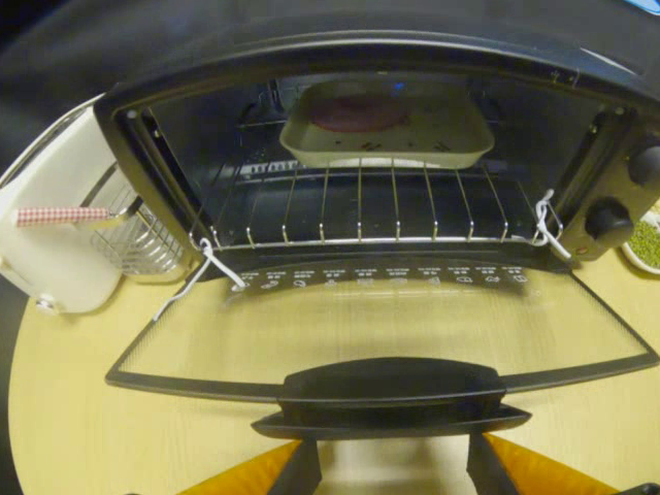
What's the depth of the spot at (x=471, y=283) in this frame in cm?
23.1
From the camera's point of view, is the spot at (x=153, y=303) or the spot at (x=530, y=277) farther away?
spot at (x=153, y=303)
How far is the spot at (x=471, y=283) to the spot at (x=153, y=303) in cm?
27.7
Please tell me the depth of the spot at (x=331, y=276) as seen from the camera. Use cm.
24.8
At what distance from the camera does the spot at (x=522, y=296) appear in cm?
21.8
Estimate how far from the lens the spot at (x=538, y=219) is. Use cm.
19.6
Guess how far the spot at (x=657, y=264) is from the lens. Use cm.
20.5
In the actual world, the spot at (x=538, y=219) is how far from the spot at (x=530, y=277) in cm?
6.1
